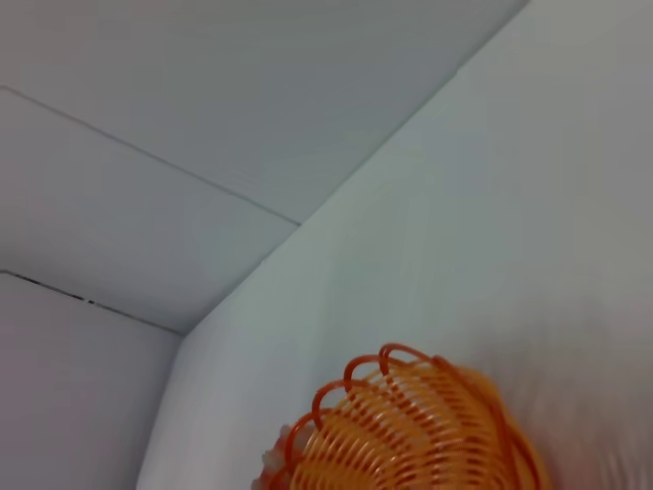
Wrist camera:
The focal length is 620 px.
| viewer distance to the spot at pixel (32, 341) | 80.0cm. |
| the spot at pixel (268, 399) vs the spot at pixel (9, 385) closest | The spot at pixel (268, 399). |
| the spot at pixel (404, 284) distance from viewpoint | 38.0cm. |
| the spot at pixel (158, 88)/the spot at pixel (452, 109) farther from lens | The spot at pixel (158, 88). |
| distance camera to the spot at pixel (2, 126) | 55.1cm. |
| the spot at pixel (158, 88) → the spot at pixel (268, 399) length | 26.3cm. |
